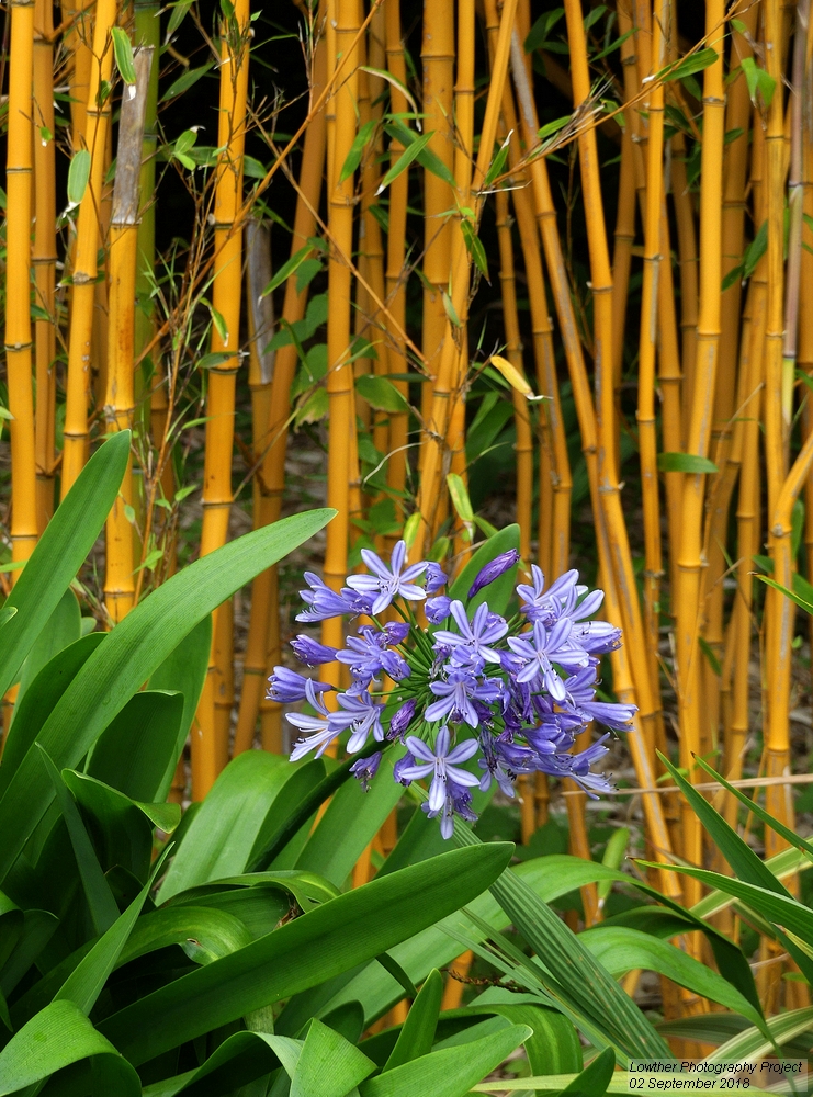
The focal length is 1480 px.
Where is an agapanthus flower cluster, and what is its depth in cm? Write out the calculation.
Location: (455, 679)
Endpoints: (274, 669), (633, 705)
Apparent size = √((633 - 274)² + (705 - 669)²) = 361 px
Actual size ≈ 18.5 cm
Distance = focal length · actual size / apparent size = 1480 · 18.5 / 361 = 75.8 cm
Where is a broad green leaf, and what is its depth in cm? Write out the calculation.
Location: (306, 951)
Endpoints: (115, 1043), (510, 852)
Apparent size = √((510 - 115)² + (1043 - 852)²) = 439 px
Actual size ≈ 23.4 cm
Distance = focal length · actual size / apparent size = 1480 · 23.4 / 439 = 78.9 cm
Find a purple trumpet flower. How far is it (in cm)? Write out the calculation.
Location: (441, 765)
Endpoints: (439, 810), (441, 727)
Apparent size = √((441 - 439)² + (810 - 727)²) = 83 px
Actual size ≈ 4.1 cm
Distance = focal length · actual size / apparent size = 1480 · 4.1 / 83 = 73.1 cm
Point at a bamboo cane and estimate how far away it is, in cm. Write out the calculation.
Location: (590, 450)
Endpoints: (511, 42), (669, 891)
Apparent size = √((669 - 511)² + (891 - 42)²) = 864 px
Actual size ≈ 67.4 cm
Distance = focal length · actual size / apparent size = 1480 · 67.4 / 864 = 115.5 cm
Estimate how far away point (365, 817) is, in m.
1.01
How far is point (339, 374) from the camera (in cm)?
111.5
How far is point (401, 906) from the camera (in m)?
0.77
